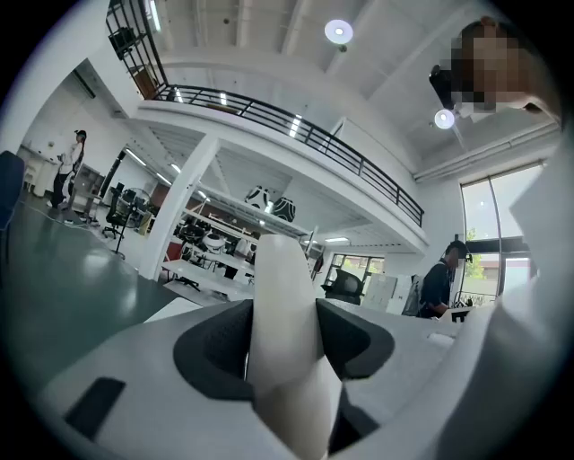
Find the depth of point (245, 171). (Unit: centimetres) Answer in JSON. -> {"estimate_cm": 307.4}
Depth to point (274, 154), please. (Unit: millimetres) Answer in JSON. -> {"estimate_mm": 1915}
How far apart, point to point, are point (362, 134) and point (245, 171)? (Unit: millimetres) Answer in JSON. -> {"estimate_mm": 3226}
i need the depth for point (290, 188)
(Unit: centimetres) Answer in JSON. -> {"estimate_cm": 275.5}
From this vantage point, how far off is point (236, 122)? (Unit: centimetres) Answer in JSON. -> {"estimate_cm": 173.6}
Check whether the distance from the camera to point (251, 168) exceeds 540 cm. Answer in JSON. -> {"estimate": false}
